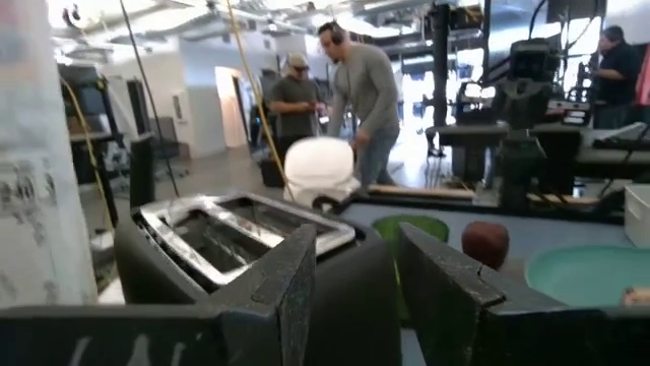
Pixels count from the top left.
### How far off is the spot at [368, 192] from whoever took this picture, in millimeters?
880 mm

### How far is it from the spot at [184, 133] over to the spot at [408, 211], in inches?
217.0 in

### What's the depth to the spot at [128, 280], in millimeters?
228 mm

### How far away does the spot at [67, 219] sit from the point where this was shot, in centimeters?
9.7 cm

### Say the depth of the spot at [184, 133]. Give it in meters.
5.519 m

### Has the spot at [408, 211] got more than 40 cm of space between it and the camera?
yes

